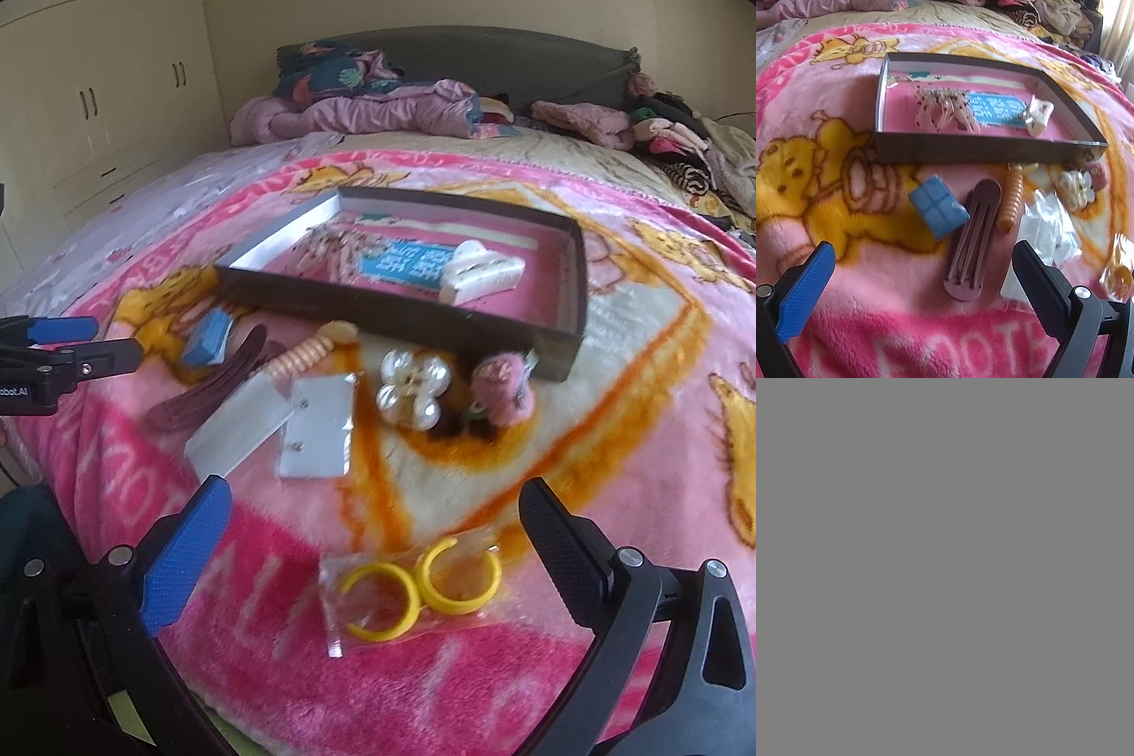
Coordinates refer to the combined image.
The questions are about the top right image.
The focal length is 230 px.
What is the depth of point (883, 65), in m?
0.31
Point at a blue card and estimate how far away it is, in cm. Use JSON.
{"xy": [996, 109], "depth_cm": 30.5}
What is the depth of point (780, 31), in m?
0.65
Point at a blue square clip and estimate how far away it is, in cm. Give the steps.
Pixel: (937, 206)
Edges: (921, 183), (955, 230)
Span in the image = sqrt((955 - 921)**2 + (230 - 183)**2) = 58 px
True span ~ 4.6 cm
Depth = focal length * true span / span in the image = 230 * 4.6 / 58 = 18.2 cm
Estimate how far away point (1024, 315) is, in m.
0.15
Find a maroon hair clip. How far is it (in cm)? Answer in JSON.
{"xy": [974, 236], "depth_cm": 18.3}
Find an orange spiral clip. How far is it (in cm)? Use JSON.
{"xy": [1014, 199], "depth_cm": 19.5}
